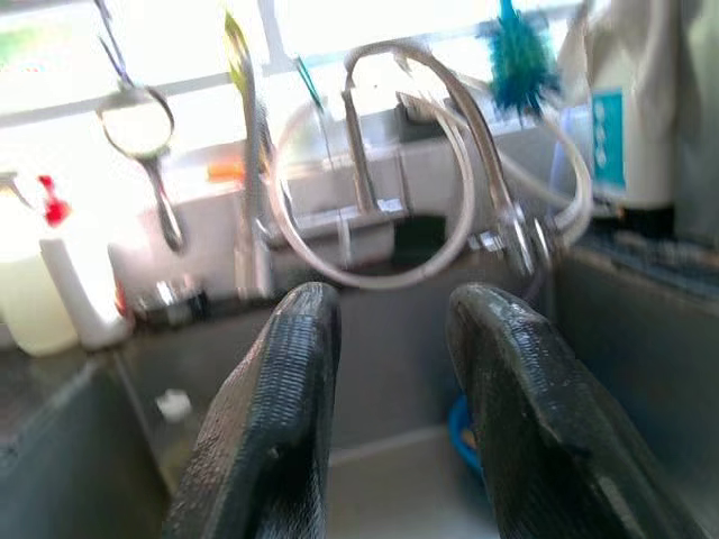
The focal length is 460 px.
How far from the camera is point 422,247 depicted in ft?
1.791

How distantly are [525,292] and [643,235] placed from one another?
14.1 centimetres

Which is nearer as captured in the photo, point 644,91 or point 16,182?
point 644,91

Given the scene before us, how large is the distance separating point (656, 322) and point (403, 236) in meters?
0.282

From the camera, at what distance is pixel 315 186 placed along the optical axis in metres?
0.546

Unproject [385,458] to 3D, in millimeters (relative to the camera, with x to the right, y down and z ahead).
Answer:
(29, 242, 557)

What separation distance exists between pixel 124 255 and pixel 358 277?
11.30 inches

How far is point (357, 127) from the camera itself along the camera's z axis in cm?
48.9

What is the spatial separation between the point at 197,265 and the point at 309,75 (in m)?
0.265

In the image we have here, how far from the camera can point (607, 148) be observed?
1.618 ft

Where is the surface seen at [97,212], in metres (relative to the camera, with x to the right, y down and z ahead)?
(-0.309, -0.063, 0.511)

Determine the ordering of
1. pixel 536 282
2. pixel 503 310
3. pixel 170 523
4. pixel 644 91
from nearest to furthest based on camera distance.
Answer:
pixel 170 523
pixel 503 310
pixel 644 91
pixel 536 282

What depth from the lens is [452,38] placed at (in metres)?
0.552

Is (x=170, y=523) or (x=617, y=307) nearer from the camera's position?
(x=170, y=523)

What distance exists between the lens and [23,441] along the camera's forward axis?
0.344 metres

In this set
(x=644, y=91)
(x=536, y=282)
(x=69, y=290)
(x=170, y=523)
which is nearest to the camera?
(x=170, y=523)

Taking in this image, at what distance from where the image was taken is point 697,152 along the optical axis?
39.7 centimetres

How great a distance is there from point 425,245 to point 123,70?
399 millimetres

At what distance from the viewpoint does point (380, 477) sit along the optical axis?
531 mm

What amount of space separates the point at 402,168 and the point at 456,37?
0.609 feet

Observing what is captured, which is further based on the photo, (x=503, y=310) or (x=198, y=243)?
(x=198, y=243)

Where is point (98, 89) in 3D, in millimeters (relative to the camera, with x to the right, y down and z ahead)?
(-301, -202, 499)

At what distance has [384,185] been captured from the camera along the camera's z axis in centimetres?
53.0
